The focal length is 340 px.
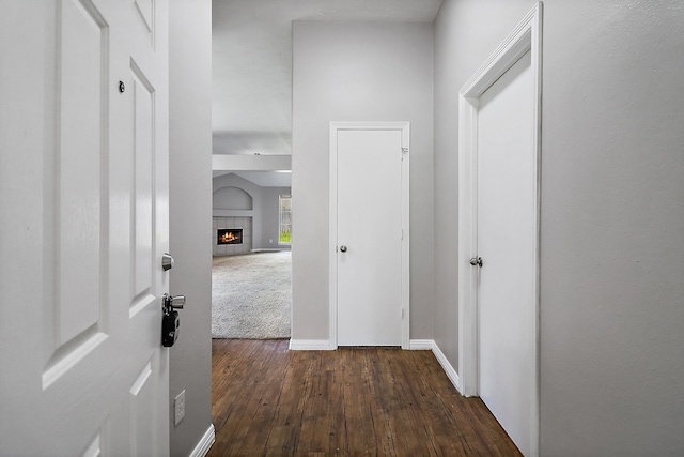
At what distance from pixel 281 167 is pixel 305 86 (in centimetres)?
507

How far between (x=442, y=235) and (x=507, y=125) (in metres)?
1.07

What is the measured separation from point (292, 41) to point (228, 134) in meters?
4.28

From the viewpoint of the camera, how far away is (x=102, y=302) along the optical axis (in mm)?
602

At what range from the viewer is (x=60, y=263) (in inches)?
18.6

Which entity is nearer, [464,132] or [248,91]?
[464,132]

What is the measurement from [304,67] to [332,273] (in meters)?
1.81

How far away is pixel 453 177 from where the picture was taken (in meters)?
2.40

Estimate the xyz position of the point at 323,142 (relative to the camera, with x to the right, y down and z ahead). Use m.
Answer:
(-0.16, -0.75, 2.95)

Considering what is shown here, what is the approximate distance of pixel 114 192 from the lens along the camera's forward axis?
25.2 inches

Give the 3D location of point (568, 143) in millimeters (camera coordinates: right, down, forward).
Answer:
(799, -298, 1193)

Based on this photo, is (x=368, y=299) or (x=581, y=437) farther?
(x=368, y=299)

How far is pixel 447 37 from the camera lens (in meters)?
2.57

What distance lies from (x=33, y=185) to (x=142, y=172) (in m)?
0.39

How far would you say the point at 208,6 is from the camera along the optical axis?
1.60 metres

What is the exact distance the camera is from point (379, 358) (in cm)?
276

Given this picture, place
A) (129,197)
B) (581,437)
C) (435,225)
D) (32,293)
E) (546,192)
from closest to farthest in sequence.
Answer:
(32,293)
(129,197)
(581,437)
(546,192)
(435,225)

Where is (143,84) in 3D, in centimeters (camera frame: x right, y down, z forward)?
(-47, -34, 80)

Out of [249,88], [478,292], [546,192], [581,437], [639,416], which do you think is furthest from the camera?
[249,88]

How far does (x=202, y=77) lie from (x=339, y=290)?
6.52ft

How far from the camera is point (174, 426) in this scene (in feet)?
4.30

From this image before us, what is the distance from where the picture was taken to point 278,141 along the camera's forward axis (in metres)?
7.66
